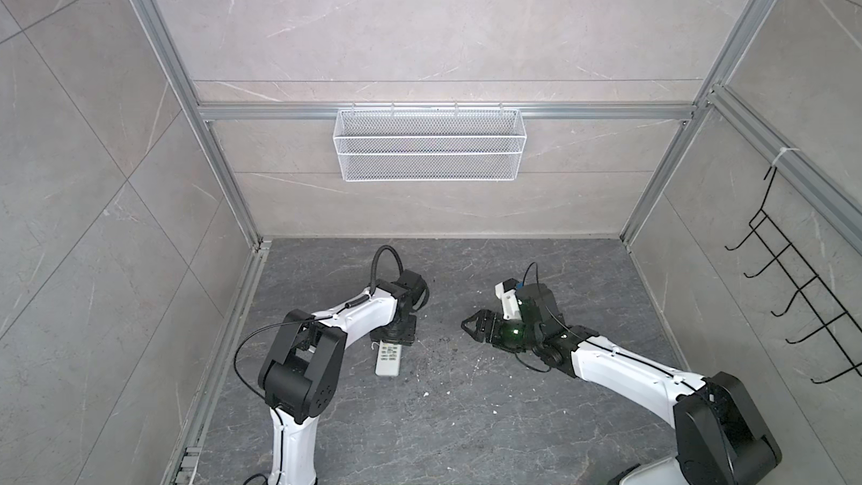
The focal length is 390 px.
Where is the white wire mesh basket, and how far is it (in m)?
(373, 150), 0.896 m
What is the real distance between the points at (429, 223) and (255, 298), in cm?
55.2
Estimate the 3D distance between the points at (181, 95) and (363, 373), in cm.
76.1
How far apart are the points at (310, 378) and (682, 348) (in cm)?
98.8
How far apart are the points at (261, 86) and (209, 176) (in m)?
0.297
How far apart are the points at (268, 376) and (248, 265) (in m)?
0.785
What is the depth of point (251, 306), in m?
1.077
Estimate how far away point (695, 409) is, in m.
0.444
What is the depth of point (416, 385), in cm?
92.4
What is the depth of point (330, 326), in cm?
55.7
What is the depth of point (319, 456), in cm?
82.5
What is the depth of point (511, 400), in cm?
90.2
